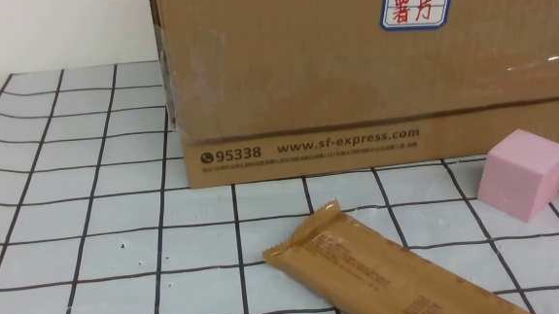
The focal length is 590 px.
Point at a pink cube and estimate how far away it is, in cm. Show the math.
Pixel: (520, 172)
Opposite edges: (508, 213), (537, 135)
Span in the image = sqrt((537 - 508)^2 + (213 - 135)^2) = 83 px
Real span ≈ 5.1 cm
Depth = focal length * real span / span in the image = 590 * 5.1 / 83 = 36.3 cm
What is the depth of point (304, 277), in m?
0.32
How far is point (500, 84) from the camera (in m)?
0.37
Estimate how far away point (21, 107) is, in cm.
51.1
